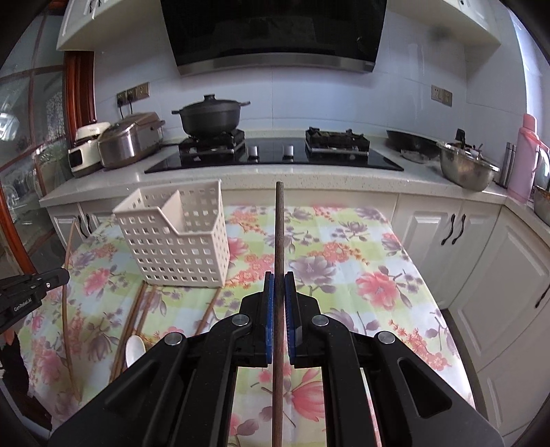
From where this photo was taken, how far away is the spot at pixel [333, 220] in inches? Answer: 19.2
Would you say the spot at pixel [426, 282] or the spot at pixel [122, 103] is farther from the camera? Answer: spot at pixel [122, 103]
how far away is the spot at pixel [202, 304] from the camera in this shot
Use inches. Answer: 11.3
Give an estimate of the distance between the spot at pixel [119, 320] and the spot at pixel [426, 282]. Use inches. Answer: 40.0
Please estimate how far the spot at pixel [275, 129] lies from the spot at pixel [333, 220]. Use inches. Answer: 27.3
